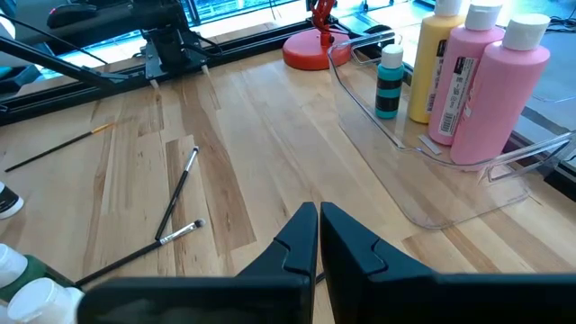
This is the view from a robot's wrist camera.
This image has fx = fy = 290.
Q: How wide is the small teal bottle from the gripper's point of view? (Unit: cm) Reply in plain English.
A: The real-world width of the small teal bottle is close to 3.2 centimeters.
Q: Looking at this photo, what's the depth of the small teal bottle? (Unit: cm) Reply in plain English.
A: The estimated depth of the small teal bottle from the camera is 38.8 centimeters.
